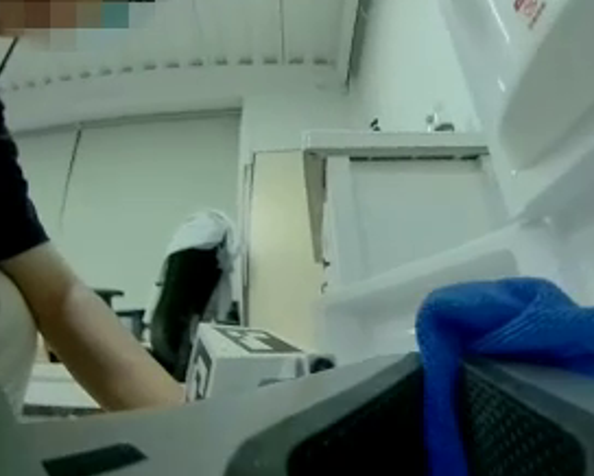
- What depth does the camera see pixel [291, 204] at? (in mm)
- That's 2355 millimeters.
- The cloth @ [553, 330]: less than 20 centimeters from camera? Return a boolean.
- True
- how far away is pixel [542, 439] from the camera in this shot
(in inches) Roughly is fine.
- I'd estimate 2 inches.
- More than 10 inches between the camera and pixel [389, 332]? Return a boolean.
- True
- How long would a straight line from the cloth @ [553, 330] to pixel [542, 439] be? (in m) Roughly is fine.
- Looks like 0.04 meters.
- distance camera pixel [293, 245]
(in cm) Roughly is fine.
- Estimated at 224 centimeters.
